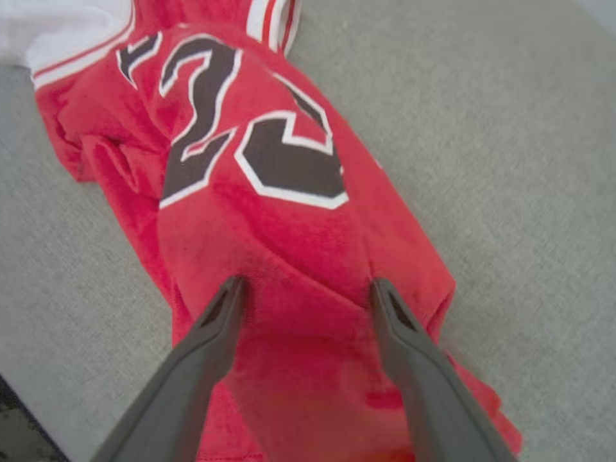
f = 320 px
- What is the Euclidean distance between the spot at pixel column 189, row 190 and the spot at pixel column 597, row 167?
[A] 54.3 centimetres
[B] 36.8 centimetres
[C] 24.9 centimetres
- C
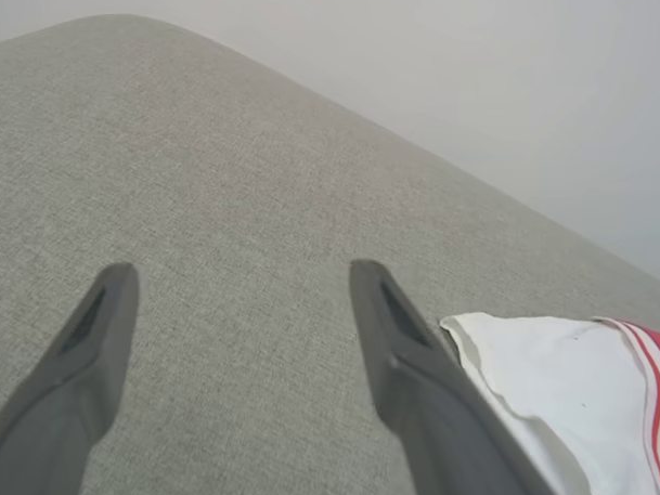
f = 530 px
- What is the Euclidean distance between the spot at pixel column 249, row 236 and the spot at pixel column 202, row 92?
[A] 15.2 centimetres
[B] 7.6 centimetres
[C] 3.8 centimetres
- A
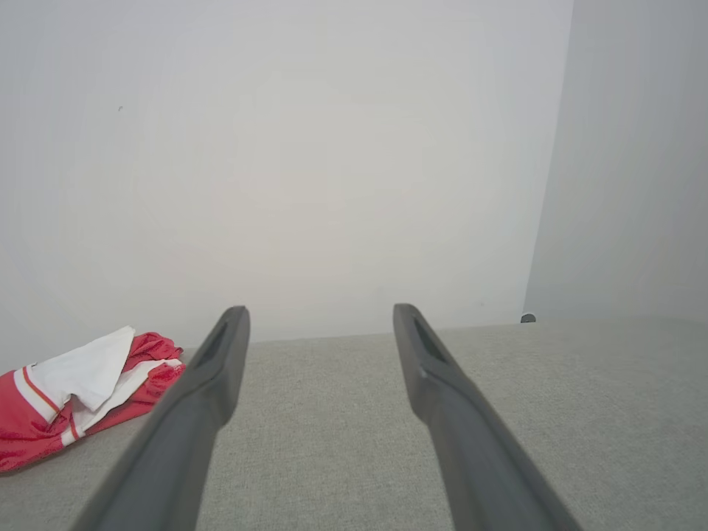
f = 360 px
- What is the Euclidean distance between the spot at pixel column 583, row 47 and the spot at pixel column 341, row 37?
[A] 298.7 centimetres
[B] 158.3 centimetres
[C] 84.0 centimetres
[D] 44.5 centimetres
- D
